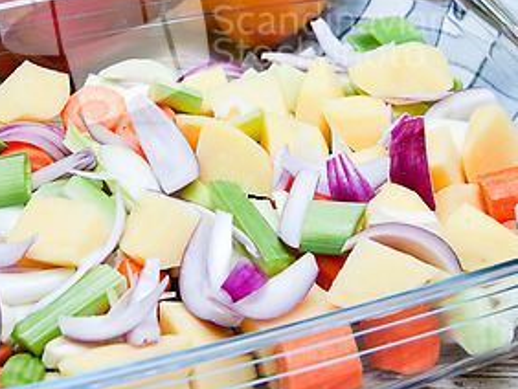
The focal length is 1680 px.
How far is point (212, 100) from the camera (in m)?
0.67
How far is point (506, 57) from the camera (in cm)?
68.8
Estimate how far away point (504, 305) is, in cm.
57.6
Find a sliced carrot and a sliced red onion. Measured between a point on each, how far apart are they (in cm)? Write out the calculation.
Sliced carrot: at (318, 367), depth ≈ 55.5 cm
Sliced red onion: at (412, 244), depth ≈ 58.8 cm
Gap in the image plane ≈ 5.0 cm
Depth gap = 58.8 − 55.5 = 3.3 cm
Distance = √(gap in the image plane² + depth gap²) = √(5.0² + 3.3²) = 6.0 cm
